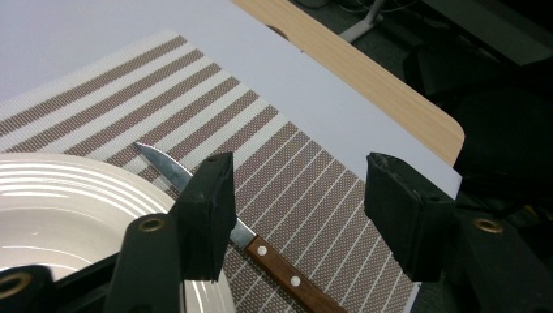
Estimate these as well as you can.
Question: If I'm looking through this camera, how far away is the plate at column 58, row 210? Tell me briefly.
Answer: Roughly 0.150m from the viewpoint.

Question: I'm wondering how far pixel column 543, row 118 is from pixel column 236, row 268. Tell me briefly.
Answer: Just about 0.963m.

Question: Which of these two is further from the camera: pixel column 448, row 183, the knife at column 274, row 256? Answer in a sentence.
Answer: The more distant is pixel column 448, row 183.

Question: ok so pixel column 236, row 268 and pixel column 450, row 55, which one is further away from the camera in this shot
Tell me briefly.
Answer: Looks like pixel column 450, row 55.

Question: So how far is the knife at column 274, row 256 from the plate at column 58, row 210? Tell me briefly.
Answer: Somewhere around 0.124m.

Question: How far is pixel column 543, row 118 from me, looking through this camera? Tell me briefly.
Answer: Looks like 0.762m.

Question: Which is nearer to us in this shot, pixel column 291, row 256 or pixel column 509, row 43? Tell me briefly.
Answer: Should be pixel column 291, row 256.

